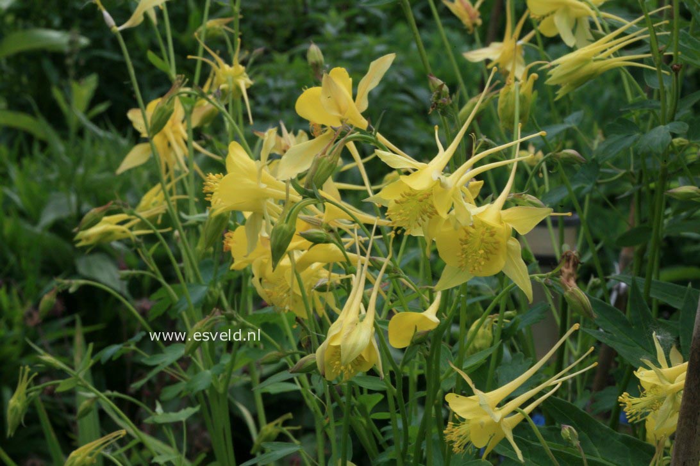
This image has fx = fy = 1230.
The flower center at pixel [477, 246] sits 54 cm from the camera.
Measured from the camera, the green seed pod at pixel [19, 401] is 75 cm away.
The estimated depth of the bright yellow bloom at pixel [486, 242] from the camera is 54 cm.
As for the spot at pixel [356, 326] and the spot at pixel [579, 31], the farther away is the spot at pixel [579, 31].
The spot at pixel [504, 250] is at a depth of 54 cm.
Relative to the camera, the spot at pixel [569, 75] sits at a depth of 67 cm.
